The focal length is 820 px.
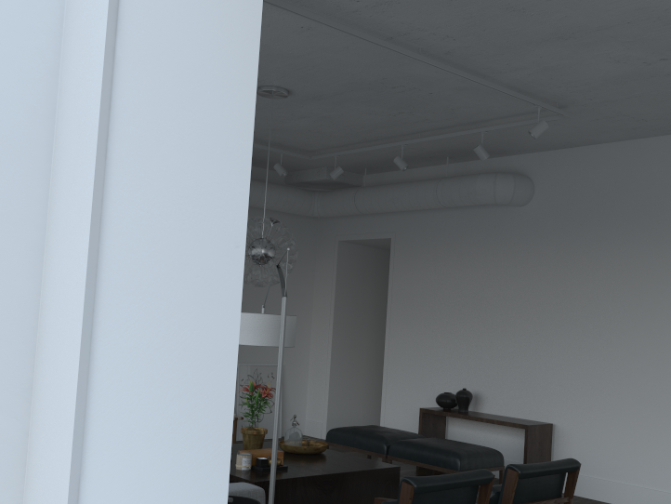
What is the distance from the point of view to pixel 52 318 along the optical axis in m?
2.69

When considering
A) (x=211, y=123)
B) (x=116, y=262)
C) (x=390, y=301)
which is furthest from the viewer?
(x=390, y=301)

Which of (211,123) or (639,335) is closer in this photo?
(211,123)

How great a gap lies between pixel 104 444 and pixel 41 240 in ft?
4.23

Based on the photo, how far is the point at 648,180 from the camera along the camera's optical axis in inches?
279

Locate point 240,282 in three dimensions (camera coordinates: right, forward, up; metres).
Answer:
(-0.21, 1.88, -0.07)

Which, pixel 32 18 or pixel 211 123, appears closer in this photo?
pixel 211 123

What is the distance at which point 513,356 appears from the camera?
800 centimetres

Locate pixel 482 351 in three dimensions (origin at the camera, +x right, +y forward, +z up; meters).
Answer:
(1.50, 8.30, -1.01)

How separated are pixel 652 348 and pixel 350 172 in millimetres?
4290

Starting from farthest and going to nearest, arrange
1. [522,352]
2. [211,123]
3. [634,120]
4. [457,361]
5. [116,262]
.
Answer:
[457,361] → [522,352] → [634,120] → [211,123] → [116,262]

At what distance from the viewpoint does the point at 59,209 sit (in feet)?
8.96

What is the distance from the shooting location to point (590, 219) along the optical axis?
749 centimetres

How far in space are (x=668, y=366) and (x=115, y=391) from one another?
6.06m

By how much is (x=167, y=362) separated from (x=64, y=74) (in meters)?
1.43

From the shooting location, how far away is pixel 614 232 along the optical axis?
7.28m

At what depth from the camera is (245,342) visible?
514 cm

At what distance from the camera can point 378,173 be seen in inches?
385

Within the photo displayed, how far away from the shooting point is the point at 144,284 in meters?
1.73

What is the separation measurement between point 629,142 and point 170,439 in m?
6.41

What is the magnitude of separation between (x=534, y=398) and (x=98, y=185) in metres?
6.70

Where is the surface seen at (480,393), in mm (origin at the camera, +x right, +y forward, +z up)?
(1468, 8264, -1441)
